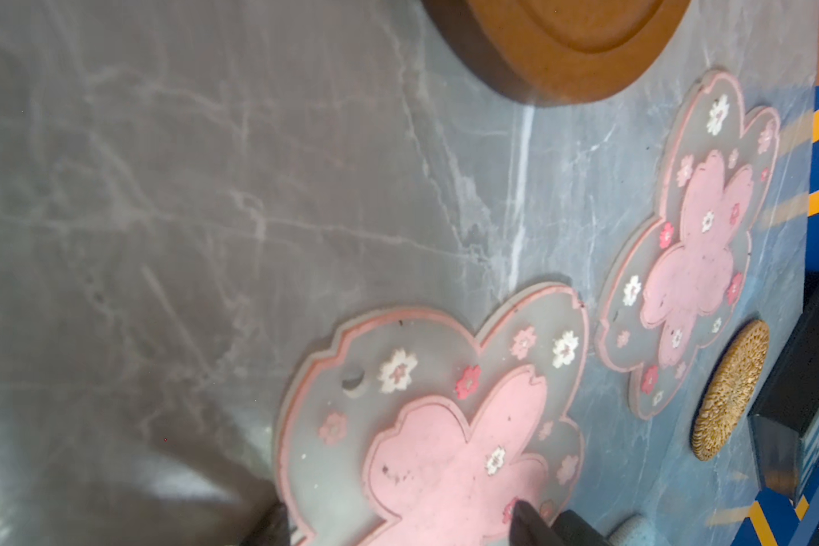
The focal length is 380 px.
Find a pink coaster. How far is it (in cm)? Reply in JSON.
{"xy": [671, 294], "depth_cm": 18.3}
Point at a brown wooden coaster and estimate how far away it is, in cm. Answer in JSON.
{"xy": [561, 35], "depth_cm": 8.9}
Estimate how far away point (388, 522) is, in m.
0.115
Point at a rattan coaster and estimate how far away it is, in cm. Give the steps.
Location: (736, 377)
Endpoints: (699, 458), (762, 321)
Size in pixels = √((762 - 699)² + (458 - 321)²) = 151 px
Real size ≈ 10.4 cm
Depth = focal length · real size / size in pixels = 380 · 10.4 / 151 = 26.2 cm
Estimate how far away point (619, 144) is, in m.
0.129
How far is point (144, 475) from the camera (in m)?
0.075
